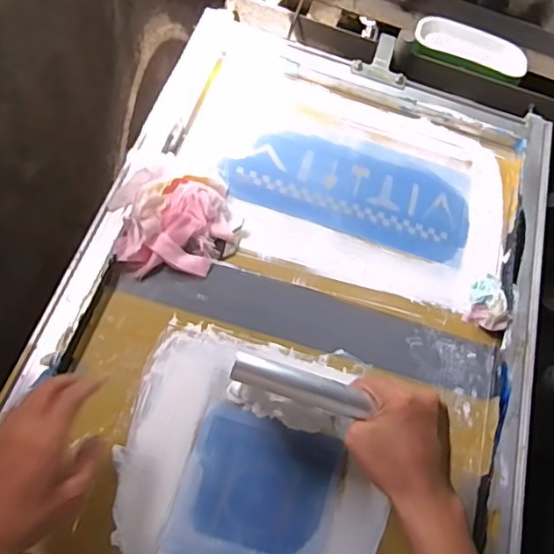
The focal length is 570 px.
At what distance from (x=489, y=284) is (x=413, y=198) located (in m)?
0.160

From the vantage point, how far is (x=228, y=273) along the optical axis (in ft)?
2.266

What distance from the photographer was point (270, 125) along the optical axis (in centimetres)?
79.5

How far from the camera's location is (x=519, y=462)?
0.620 meters

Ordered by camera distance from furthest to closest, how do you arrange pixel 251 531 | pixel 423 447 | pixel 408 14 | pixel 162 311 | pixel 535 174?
pixel 408 14 → pixel 535 174 → pixel 162 311 → pixel 251 531 → pixel 423 447

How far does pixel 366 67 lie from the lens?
0.833 metres

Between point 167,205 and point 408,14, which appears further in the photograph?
point 408,14

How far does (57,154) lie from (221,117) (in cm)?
55.2

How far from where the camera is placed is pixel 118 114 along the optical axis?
133.8 cm

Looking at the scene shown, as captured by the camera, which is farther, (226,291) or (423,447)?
(226,291)

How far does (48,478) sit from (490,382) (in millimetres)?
477

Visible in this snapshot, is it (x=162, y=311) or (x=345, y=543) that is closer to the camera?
(x=345, y=543)

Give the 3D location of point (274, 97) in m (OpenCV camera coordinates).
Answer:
(-0.002, -0.255, 0.809)

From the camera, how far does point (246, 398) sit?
0.627 m

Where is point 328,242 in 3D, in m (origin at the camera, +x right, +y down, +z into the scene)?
(0.068, -0.045, 0.738)

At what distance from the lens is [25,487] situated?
0.443 metres

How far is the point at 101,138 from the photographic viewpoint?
129.6 centimetres

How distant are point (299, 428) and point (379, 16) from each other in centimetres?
69.4

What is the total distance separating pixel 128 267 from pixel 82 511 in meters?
0.253

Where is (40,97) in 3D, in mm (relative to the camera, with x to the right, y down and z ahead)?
(-432, -332, 1082)

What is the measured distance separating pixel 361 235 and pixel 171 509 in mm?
389

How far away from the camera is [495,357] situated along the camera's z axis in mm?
674

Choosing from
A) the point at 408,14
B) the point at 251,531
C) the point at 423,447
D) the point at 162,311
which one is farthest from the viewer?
the point at 408,14
